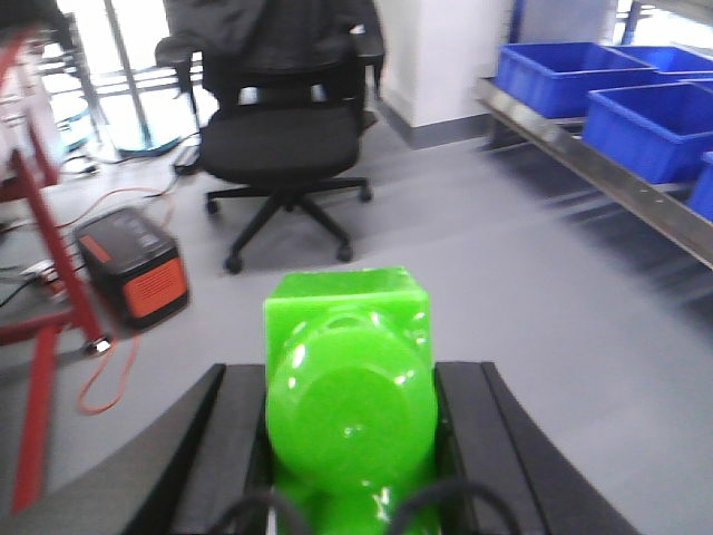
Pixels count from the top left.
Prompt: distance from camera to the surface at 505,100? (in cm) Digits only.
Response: 202.9

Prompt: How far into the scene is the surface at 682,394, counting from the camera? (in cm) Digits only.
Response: 141.1

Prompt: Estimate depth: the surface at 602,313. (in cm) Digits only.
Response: 163.3

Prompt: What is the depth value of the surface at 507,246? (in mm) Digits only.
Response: 1883

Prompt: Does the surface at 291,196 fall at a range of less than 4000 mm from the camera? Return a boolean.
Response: True

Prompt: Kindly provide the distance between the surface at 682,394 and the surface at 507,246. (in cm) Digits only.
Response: 67.4

